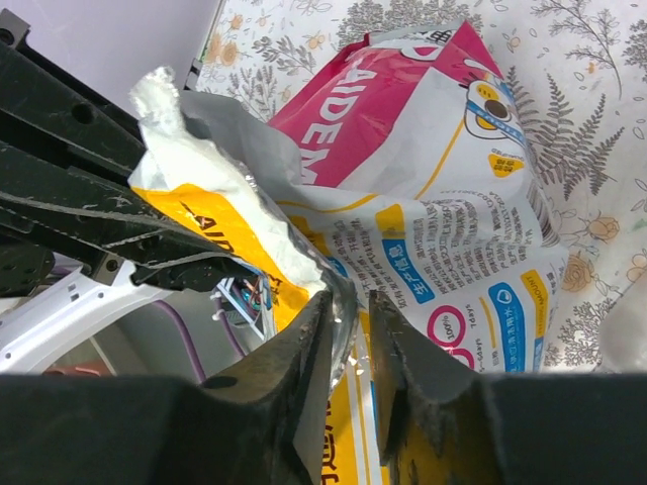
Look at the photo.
The point at (22, 342) — depth? Measure in centimetres. Round it. Answer in JSON.
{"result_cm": 42}
How far does the point at (558, 191) lie from the point of view of this shot? Measure in centimetres. Round it. Answer in JSON.
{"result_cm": 32}
Give me the range from the camera to the point at (97, 99). Measure in centimetres. Round it. Answer in JSON.
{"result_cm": 21}
At what distance from the camera does the point at (81, 191) appear? Measure in centimetres. Round it. Answer in JSON.
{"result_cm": 18}
